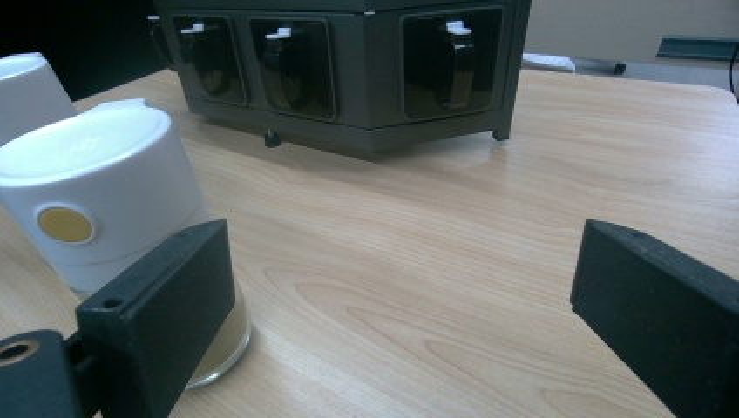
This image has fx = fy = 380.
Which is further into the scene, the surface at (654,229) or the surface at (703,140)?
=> the surface at (703,140)
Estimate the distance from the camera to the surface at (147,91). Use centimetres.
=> 59.3 cm
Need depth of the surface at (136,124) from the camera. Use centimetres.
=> 14.1 cm
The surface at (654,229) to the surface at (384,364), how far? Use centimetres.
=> 21.2 cm
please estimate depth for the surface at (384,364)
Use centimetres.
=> 19.5 cm
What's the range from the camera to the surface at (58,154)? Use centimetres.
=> 12.8 cm
